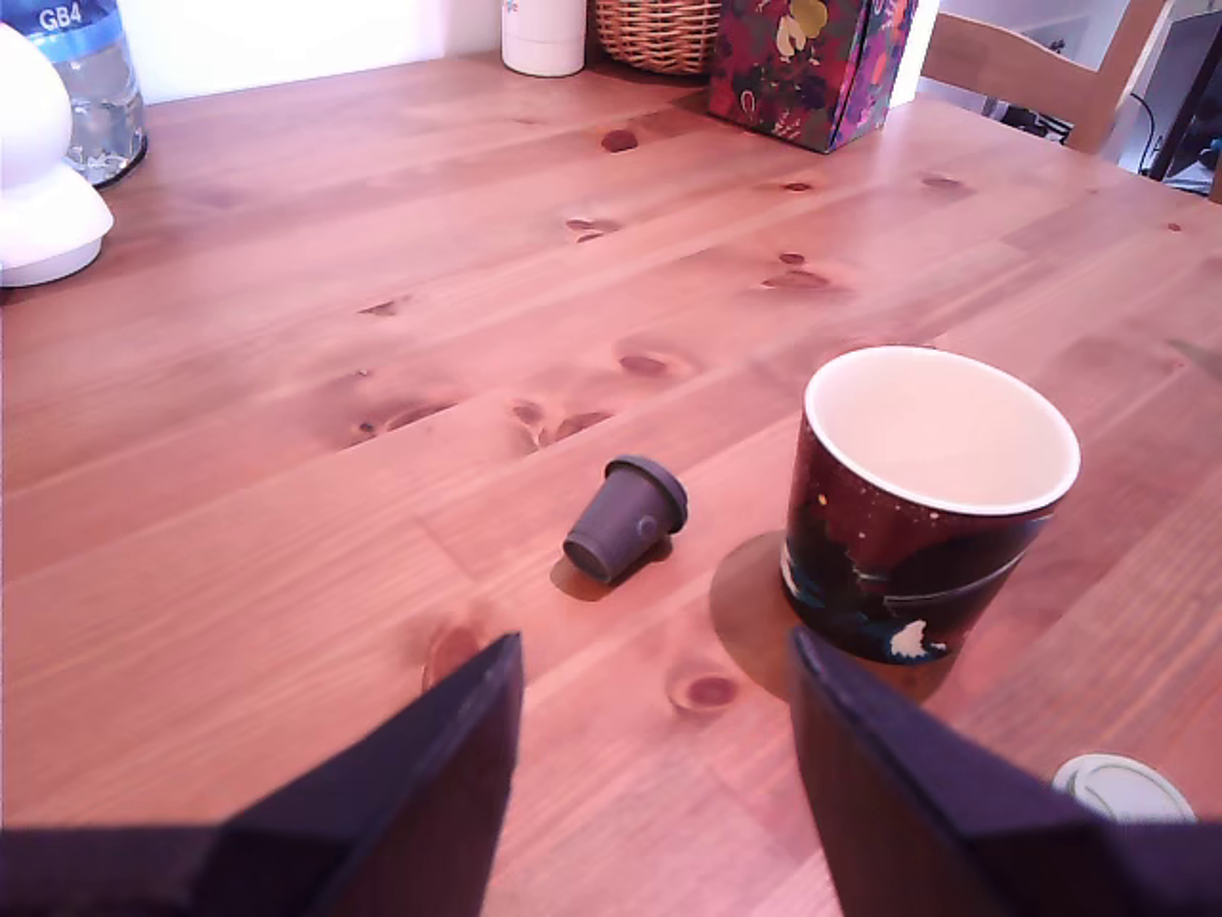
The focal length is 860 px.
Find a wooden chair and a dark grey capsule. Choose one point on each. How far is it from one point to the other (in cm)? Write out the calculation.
Wooden chair: at (1039, 67), depth ≈ 84.8 cm
Dark grey capsule: at (625, 518), depth ≈ 30.3 cm
Gap across the image ≈ 58.0 cm
Depth gap = 84.8 - 30.3 = 54.5 cm
Total distance = sqrt(gap across the image^2 + depth gap^2) = sqrt(58.0^2 + 54.5^2) = 79.6 cm
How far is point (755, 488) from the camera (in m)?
0.357
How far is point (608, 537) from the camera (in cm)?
30.0
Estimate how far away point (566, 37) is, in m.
0.710
